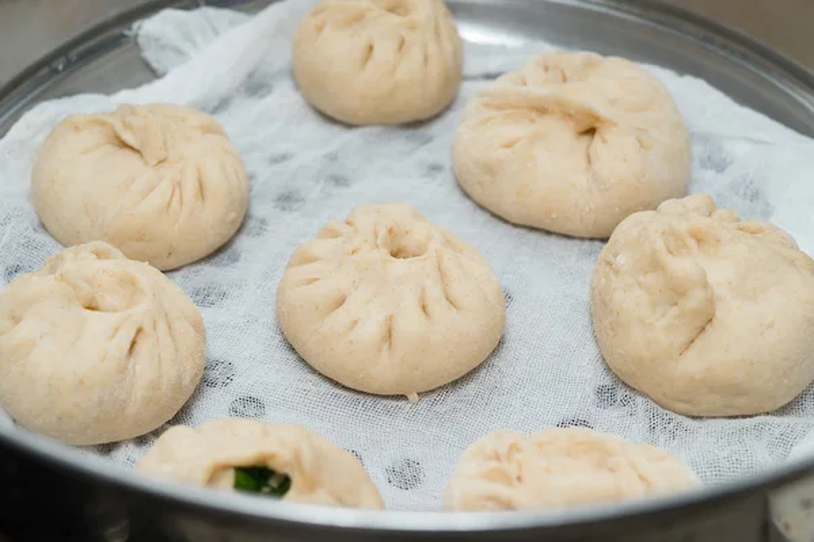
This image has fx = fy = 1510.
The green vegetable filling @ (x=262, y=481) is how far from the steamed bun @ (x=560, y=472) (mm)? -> ~91 millimetres
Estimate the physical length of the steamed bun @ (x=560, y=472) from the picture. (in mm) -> ~72 millimetres
